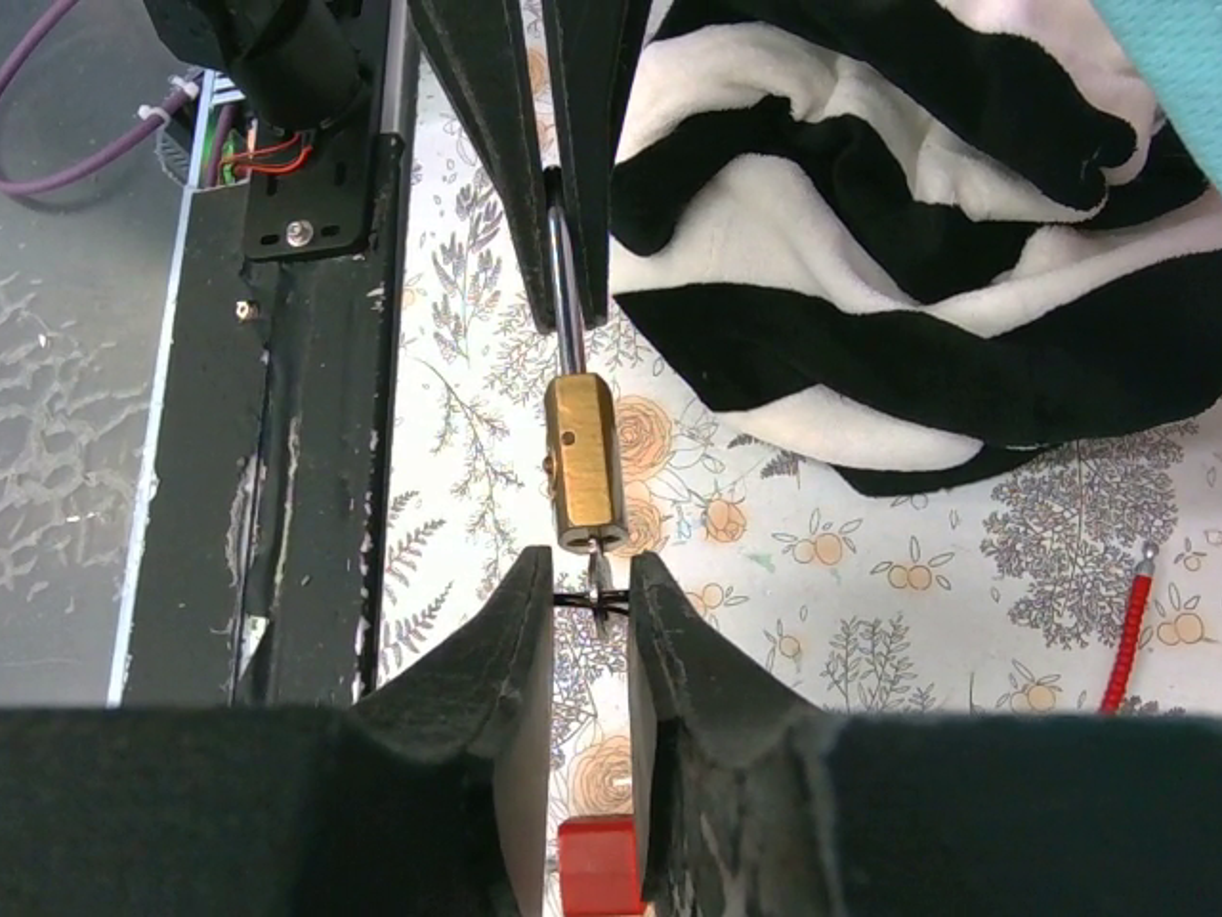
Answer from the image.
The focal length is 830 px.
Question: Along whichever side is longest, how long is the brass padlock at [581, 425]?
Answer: Maybe 29 millimeters.

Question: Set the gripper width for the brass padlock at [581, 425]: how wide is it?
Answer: Just about 11 millimeters.

